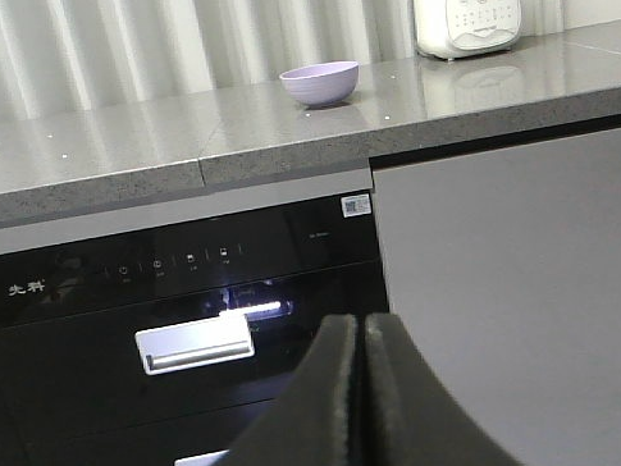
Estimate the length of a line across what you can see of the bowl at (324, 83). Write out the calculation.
Physical size ≈ 11.5 cm
Endpoints: (286, 89), (356, 79)
Apparent size = √((356 − 286)² + (89 − 79)²) = 71 px
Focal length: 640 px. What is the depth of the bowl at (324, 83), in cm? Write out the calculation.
Distance from the camera = focal length × physical size ÷ apparent size = 640 × 11.5 ÷ 71 = 103.7 cm
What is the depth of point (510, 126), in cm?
88.3
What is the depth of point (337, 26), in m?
1.488
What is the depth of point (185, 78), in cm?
148.9
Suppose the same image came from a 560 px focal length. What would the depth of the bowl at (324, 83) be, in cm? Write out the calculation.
Distance from the camera = focal length × physical size ÷ apparent size = 560 × 11.5 ÷ 71 = 90.7 cm
